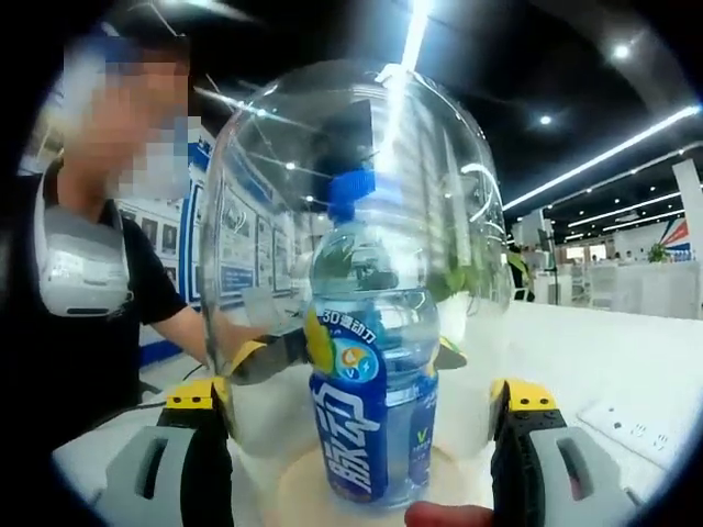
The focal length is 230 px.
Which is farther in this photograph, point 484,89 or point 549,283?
point 549,283

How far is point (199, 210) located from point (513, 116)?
369.4cm

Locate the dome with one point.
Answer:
[352, 264]

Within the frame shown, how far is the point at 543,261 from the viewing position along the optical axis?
3036 millimetres

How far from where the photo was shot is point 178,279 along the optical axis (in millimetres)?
1517

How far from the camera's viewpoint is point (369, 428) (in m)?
0.09

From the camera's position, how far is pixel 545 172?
2.73 m

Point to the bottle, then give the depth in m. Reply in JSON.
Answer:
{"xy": [368, 373], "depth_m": 0.085}

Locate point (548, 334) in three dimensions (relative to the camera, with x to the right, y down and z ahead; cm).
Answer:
(48.6, 16.5, 44.0)

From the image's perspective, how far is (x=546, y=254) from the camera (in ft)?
9.64

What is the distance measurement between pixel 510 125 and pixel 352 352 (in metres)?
3.37

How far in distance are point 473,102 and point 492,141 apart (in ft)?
2.57

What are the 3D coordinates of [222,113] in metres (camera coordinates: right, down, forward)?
(-1.590, -1.812, 1.871)

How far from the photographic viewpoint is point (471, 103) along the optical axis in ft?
6.45

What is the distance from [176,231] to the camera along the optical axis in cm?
149.4

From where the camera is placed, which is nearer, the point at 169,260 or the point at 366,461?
the point at 366,461

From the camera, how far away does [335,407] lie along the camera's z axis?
3.59 inches

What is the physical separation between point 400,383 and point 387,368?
0.41 inches

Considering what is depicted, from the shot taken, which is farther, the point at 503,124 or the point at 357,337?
the point at 503,124
